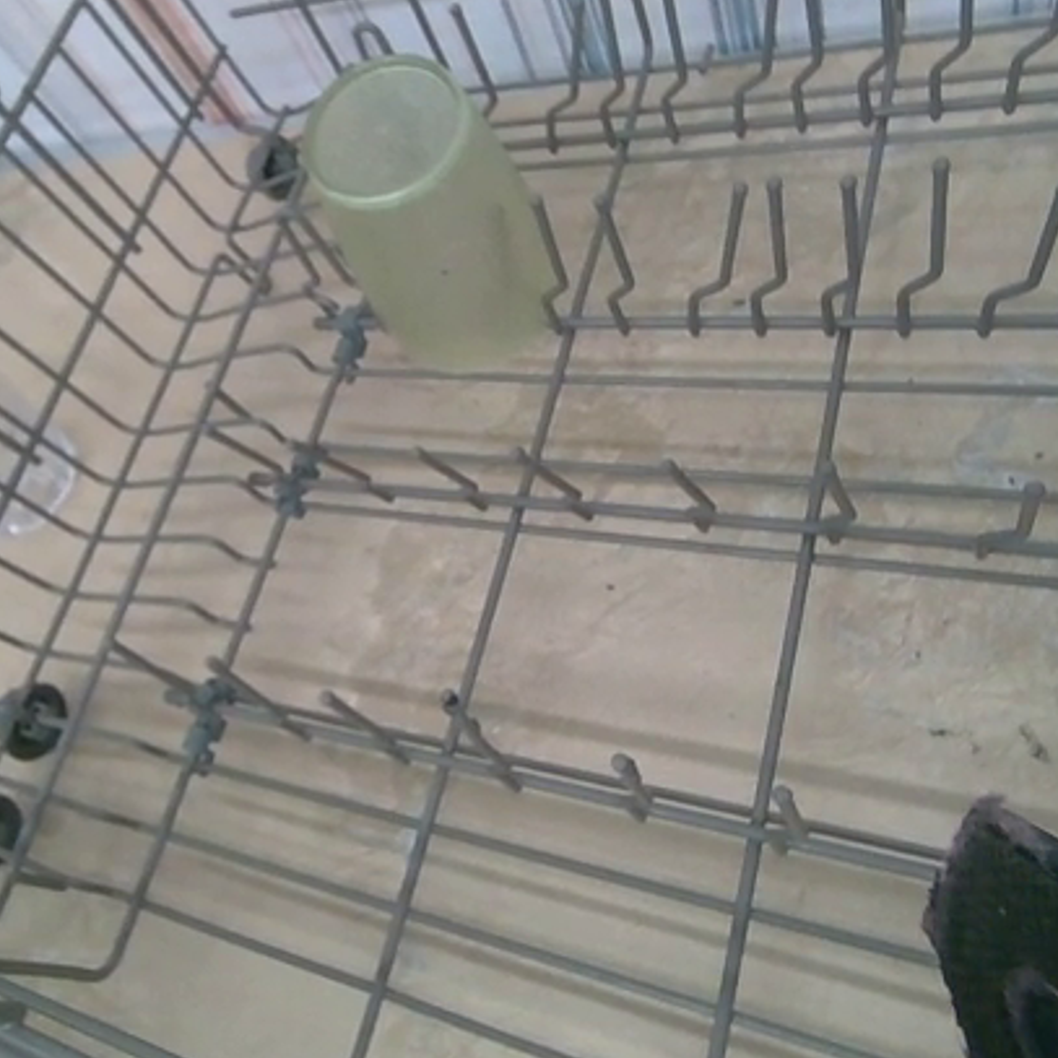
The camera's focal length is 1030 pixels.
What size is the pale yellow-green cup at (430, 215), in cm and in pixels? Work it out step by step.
Actual size ≈ 12.6 cm
Edge pixels: (339, 79), (518, 347)
Size in pixels = √((518 − 339)² + (347 − 79)²) = 322 px
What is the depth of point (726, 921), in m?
0.332
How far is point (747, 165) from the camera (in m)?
0.477
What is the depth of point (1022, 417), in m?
0.369
